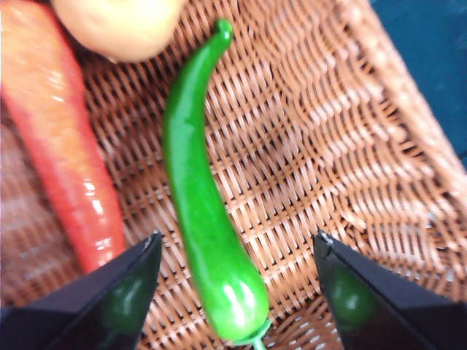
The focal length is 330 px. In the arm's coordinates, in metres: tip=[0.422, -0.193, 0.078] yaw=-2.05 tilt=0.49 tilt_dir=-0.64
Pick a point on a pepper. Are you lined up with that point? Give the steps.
Pepper: pixel (201, 211)
Spot straight below the gripper: (234, 238)
Error right in the picture ≈ -0.015 m
Error up in the picture ≈ 0.012 m
Picture right, in the arm's axes = (cos(yaw), sin(yaw)) = (cos(-2.05), sin(-2.05)) = (-0.461, -0.887)
Picture up, in the arm's axes = (-sin(yaw), cos(yaw)) = (0.887, -0.461)
Move = error right * picture right + error up * picture up = -0.015 * (-0.461, -0.887) + 0.012 * (0.887, -0.461) = (0.018, 0.008) m
New position = tip + move = (0.422, -0.193) + (0.018, 0.008) = (0.440, -0.185) m
Length of the move = sqrt(0.018^2 + 0.008^2) = 0.01970 m
Lined up (within 0.02 m)? 0.01970 < 0.02, so yes
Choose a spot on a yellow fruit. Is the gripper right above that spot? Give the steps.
Yellow fruit: pixel (120, 25)
Spot straight below the gripper: (234, 238)
Error right in the picture ≈ -0.051 m
Error up in the picture ≈ 0.096 m
Picture right, in the arm's axes = (cos(yaw), sin(yaw)) = (cos(-2.05), sin(-2.05)) = (-0.461, -0.887)
Picture up, in the arm's axes = (-sin(yaw), cos(yaw)) = (0.887, -0.461)
Move = error right * picture right + error up * picture up = -0.051 * (-0.461, -0.887) + 0.096 * (0.887, -0.461) = (0.109, 0.001) m
New position = tip + move = (0.422, -0.193) + (0.109, 0.001) = (0.531, -0.192) m
Length of the move = sqrt(0.109^2 + 0.001^2) = 0.109 m
Lined up (within 0.02 m)? 0.109 >= 0.02, so no
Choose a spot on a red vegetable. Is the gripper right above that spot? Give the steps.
Red vegetable: pixel (62, 146)
Spot straight below the gripper: (234, 238)
Error right in the picture ≈ -0.078 m
Error up in the picture ≈ 0.043 m
Picture right, in the arm's axes = (cos(yaw), sin(yaw)) = (cos(-2.05), sin(-2.05)) = (-0.461, -0.887)
Picture up, in the arm's axes = (-sin(yaw), cos(yaw)) = (0.887, -0.461)
Move = error right * picture right + error up * picture up = -0.078 * (-0.461, -0.887) + 0.043 * (0.887, -0.461) = (0.074, 0.049) m
New position = tip + move = (0.422, -0.193) + (0.074, 0.049) = (0.496, -0.144) m
Length of the move = sqrt(0.074^2 + 0.049^2) = 0.089 m
Lined up (within 0.02 m)? 0.089 >= 0.02, so no
